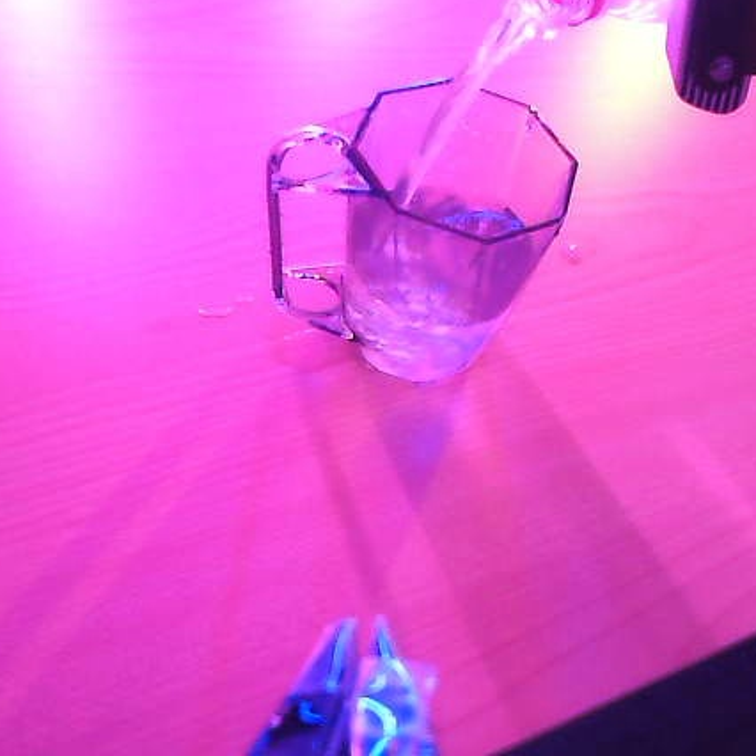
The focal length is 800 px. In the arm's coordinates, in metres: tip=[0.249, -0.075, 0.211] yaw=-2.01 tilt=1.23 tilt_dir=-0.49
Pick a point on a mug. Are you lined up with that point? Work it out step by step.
Mug: at (444, 242)
Where the gripper would land, going straight down: below the picture
Gap right in the picture: about 0.021 m
Gap up in the picture: about 0.167 m
Picture right, in the arm's axes = (cos(yaw), sin(yaw)) = (cos(-2.01), sin(-2.01)) = (-0.425, -0.905)
Picture up, in the arm's axes = (-sin(yaw), cos(yaw)) = (0.905, -0.425)
Move = gap right * picture right + gap up * picture up = 0.021 * (-0.425, -0.905) + 0.167 * (0.905, -0.425) = (0.142, -0.090) m
Goal = tip + move = (0.249, -0.075) + (0.142, -0.090) = (0.391, -0.165) m
Length of the move = sqrt(0.142^2 + (-0.090)^2) = 0.168 m
Lined up (within 0.02 m)? 0.168 >= 0.02, so no
